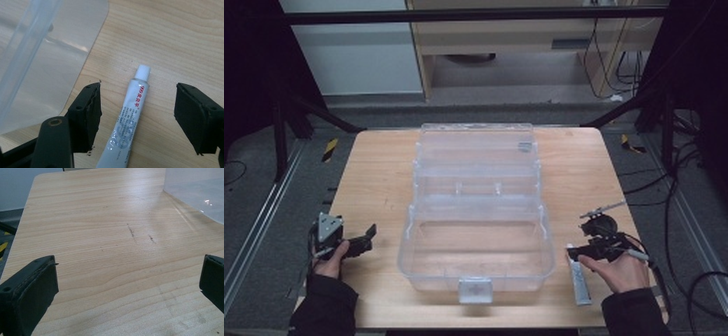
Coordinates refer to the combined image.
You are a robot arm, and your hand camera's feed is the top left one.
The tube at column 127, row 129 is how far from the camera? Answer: 15.5 cm
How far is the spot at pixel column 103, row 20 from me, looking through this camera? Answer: 18.8 cm
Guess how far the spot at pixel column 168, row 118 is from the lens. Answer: 16.5 cm
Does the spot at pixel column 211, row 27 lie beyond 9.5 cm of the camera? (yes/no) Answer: Yes
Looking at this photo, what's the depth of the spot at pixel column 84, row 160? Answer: 17.4 cm
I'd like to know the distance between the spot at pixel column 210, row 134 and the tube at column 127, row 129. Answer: 9.5 cm
